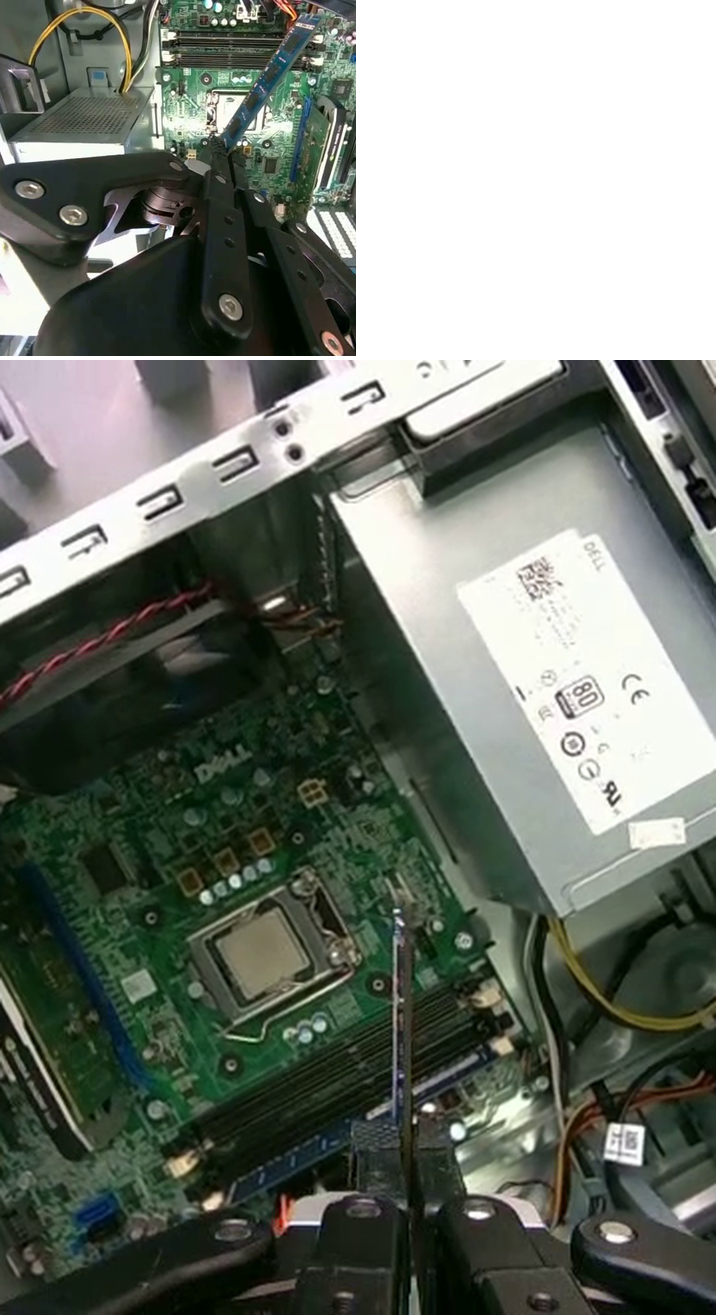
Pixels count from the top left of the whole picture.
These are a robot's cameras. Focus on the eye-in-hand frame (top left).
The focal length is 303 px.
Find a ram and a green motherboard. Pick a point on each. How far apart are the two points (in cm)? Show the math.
Ram: at (269, 76), depth ≈ 16.0 cm
Green motherboard: at (276, 151), depth ≈ 36.7 cm
Difference in the image plane ≈ 6.1 cm
Depth difference = 36.7 - 16.0 = 20.7 cm
Total distance = √(difference in the image plane² + depth difference²) = √(6.1² + 20.7²) = 21.6 cm
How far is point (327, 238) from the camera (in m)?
0.35
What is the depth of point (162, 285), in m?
0.07
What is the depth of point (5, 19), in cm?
22.7
